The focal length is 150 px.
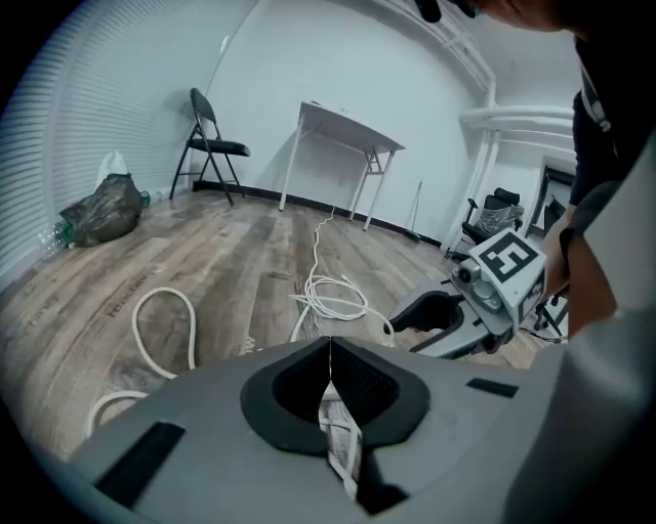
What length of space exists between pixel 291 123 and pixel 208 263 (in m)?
1.579

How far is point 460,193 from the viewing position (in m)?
2.054

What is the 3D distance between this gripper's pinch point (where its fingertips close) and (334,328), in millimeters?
204

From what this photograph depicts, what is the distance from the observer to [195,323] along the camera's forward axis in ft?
0.649

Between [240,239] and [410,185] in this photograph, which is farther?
[410,185]

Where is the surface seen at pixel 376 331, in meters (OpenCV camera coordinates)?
(0.103, 0.156, 0.322)

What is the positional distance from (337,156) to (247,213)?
3.858ft

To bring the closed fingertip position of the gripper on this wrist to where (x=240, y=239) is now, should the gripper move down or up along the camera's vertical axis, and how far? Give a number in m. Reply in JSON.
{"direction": "up", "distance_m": 0.132}

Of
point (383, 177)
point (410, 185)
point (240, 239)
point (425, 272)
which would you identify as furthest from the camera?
point (410, 185)

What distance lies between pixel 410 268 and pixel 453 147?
2.373 m

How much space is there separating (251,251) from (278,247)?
10.7 cm

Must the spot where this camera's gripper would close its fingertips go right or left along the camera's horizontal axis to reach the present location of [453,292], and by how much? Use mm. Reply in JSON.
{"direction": "right", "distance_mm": 153}

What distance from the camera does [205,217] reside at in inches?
24.08

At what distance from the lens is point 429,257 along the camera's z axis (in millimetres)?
1316

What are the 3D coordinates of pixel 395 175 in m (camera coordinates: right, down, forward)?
(0.790, -1.055, 1.673)

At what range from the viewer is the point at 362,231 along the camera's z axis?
51.58 inches

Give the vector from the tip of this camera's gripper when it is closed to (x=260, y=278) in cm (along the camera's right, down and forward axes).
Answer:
(-18.1, -1.0, 25.6)

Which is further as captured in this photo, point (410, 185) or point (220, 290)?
point (410, 185)

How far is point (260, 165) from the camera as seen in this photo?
1.314 metres

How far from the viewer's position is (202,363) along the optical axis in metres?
0.156

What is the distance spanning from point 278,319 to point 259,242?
14.46 inches

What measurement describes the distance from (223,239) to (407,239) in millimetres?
1869

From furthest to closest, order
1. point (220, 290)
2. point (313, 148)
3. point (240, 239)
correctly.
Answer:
point (313, 148) > point (240, 239) > point (220, 290)

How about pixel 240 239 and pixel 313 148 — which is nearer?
pixel 240 239

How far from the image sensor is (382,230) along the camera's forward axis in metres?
1.749

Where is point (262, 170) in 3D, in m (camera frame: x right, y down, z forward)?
(-0.671, -0.911, 1.343)

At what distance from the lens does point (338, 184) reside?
1604 mm
